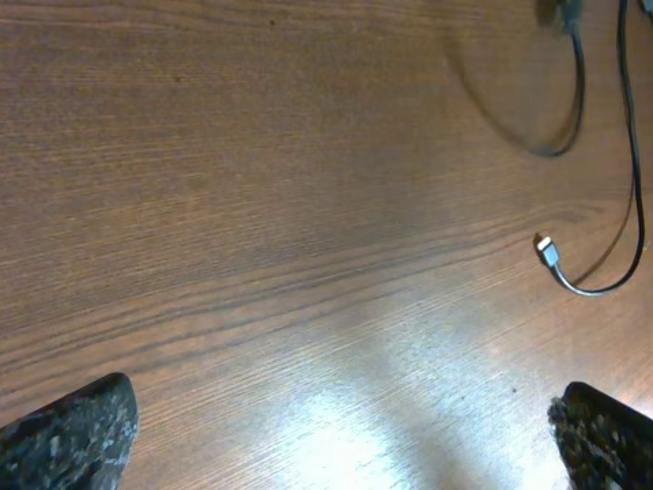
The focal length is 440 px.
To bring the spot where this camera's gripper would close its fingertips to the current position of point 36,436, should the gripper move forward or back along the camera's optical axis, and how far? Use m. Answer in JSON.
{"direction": "back", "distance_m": 0.027}

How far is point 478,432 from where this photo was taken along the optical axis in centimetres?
35.3

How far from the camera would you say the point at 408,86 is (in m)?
0.303

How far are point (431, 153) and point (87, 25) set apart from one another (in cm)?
21.8

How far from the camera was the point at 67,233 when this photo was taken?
0.204 metres

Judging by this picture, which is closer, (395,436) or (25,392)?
(25,392)

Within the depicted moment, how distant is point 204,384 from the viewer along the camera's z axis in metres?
0.237

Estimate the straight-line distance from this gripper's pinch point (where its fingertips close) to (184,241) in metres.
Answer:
0.159

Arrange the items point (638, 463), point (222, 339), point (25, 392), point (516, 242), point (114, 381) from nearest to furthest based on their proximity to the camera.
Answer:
1. point (638, 463)
2. point (114, 381)
3. point (25, 392)
4. point (222, 339)
5. point (516, 242)

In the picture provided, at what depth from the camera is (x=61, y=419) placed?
0.074m

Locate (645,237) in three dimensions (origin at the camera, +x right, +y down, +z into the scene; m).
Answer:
(0.384, -0.009, 0.502)

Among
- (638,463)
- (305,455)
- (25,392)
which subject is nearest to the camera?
(638,463)

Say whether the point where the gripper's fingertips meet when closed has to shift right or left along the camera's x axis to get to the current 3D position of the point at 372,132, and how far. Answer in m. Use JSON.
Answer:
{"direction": "right", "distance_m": 0.025}

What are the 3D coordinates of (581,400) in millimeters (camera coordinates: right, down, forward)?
(51, 31, 85)

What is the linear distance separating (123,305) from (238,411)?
8.6 cm

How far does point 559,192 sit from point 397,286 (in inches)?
8.37

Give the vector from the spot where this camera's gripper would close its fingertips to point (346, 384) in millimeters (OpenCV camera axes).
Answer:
(8, 56, 189)

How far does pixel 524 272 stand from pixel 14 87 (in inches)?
14.48

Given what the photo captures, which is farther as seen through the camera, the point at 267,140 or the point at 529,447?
the point at 529,447

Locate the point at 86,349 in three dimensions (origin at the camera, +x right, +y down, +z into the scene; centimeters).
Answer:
(-11.0, 4.8, 20.9)

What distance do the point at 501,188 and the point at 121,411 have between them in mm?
335

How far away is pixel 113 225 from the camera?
213 millimetres

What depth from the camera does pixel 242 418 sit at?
0.248 metres

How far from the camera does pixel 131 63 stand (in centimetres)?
21.5

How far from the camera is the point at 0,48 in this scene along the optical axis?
0.623 feet

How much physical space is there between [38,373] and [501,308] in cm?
31.8

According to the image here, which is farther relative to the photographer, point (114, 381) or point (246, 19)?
point (246, 19)
